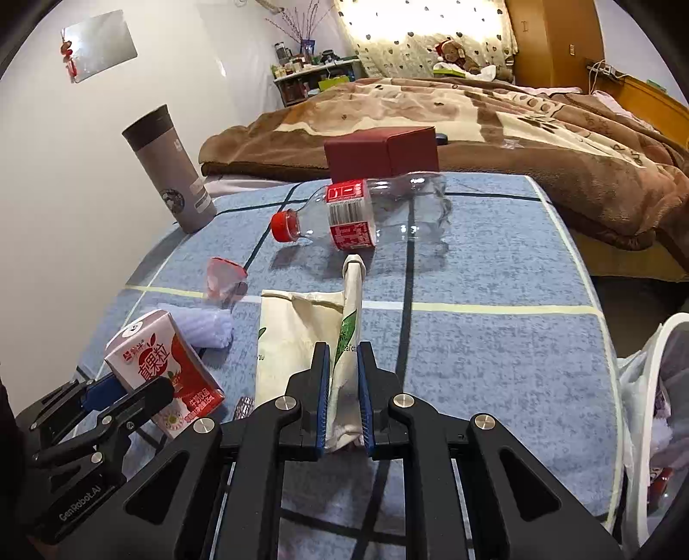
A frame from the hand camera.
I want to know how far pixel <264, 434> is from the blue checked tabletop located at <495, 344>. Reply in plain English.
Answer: Close to 14.7 centimetres.
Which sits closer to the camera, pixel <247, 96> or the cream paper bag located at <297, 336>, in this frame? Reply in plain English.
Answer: The cream paper bag located at <297, 336> is closest.
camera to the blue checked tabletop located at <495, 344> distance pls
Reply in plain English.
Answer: Approximately 14.6 centimetres.
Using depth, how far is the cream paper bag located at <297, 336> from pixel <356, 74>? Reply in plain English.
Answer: It comes to 228.2 centimetres.
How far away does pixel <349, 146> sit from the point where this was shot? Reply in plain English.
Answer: Approximately 25.7 centimetres.
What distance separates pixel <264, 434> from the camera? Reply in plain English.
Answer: Looks like 6.3 centimetres.
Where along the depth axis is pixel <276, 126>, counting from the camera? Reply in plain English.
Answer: The camera is 70.4 centimetres from pixel <276, 126>.
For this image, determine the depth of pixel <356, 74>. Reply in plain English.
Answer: That's 162.4 centimetres.
